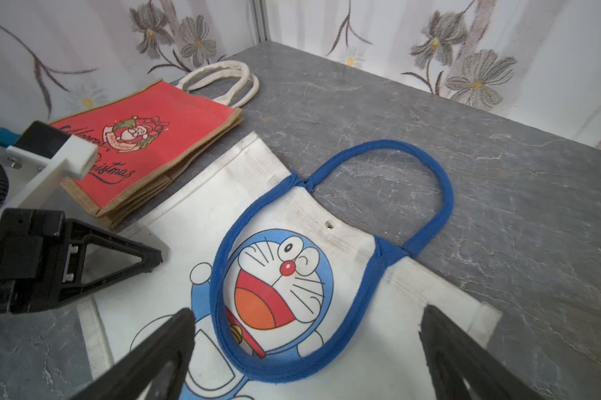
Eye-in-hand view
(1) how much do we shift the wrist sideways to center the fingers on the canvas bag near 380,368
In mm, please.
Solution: 64 right
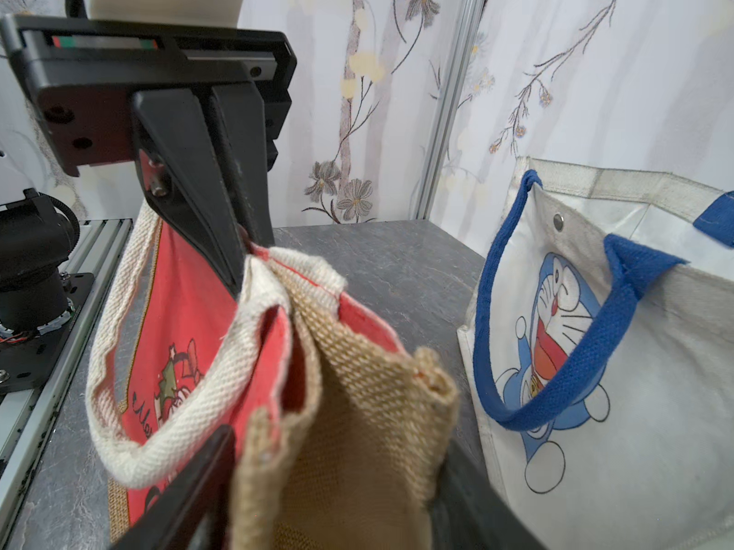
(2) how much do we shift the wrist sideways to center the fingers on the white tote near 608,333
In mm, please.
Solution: 148 right
